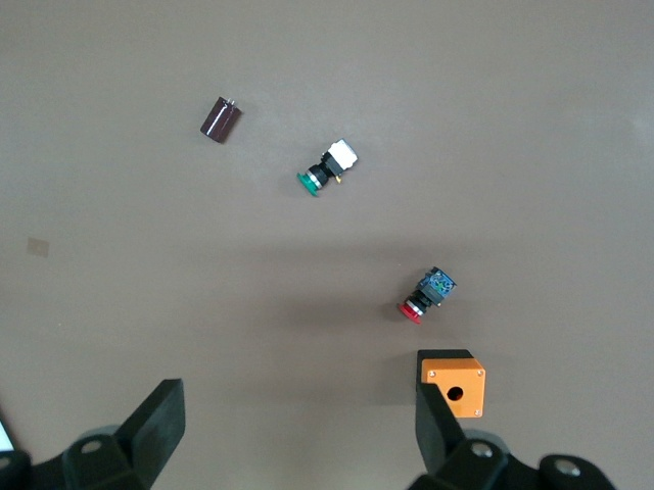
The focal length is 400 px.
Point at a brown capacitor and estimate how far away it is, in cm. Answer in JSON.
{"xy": [221, 119], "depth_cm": 50.1}
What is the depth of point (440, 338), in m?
0.579
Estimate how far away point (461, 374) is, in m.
0.526
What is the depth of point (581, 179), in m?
0.539
